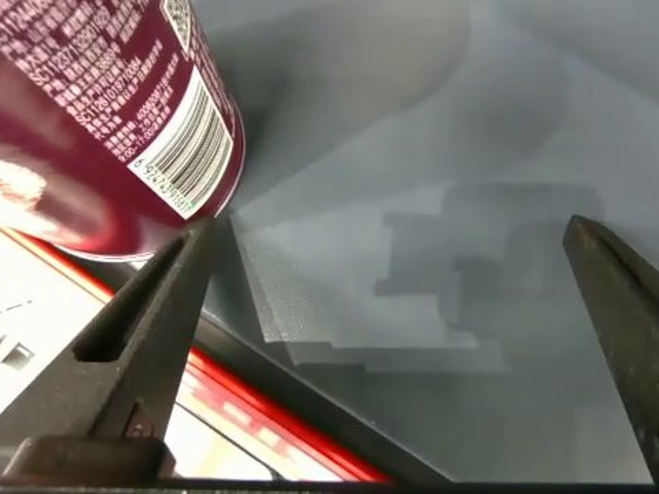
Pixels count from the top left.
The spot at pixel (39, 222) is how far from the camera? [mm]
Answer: approximately 103 millimeters
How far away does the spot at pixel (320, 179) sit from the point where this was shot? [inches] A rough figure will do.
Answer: approximately 5 inches
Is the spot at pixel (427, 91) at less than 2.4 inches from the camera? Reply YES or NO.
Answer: NO
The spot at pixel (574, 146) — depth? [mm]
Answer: approximately 141 millimeters
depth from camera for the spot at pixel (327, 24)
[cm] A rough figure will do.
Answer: approximately 15 centimeters
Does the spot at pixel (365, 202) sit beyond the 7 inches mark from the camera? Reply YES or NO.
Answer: NO
